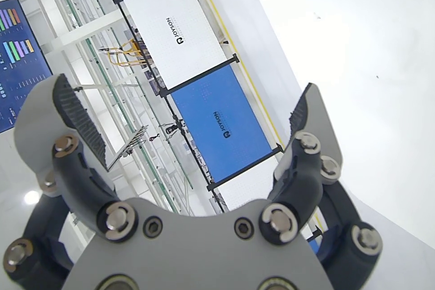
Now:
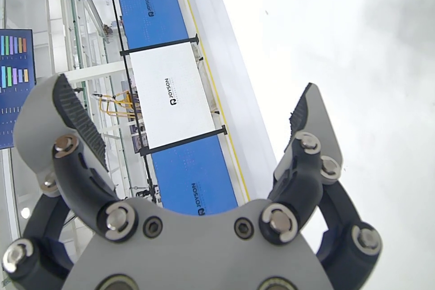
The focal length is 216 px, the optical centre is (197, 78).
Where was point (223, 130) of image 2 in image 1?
[234, 58]
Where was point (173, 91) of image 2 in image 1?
[177, 29]
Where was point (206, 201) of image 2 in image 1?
[229, 125]
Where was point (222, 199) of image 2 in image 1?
[244, 122]
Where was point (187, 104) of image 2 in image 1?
[195, 40]
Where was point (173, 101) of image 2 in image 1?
[179, 40]
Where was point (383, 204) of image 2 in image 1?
[422, 109]
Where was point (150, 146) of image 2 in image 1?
[168, 87]
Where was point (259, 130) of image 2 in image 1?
[271, 52]
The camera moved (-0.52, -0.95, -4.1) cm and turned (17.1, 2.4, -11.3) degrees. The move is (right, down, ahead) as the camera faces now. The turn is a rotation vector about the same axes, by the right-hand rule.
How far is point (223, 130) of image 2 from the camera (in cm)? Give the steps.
Match in image 1: (234, 58)
Lens distortion: small
Corrected for the turn = (234, 58) rotated by (-17.1, -2.4, 11.3) degrees = (222, 130)
Disparity in x = 222 - 223 = -1 px, too small to triangulate
Depth by eye: about 293.1 cm
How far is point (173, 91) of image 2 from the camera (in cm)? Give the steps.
Match in image 1: (177, 29)
Lens distortion: small
Corrected for the turn = (177, 29) rotated by (-17.1, -2.4, 11.3) degrees = (172, 90)
Disparity in x = 172 - 173 = -1 px, too small to triangulate
Depth by eye: about 301.7 cm
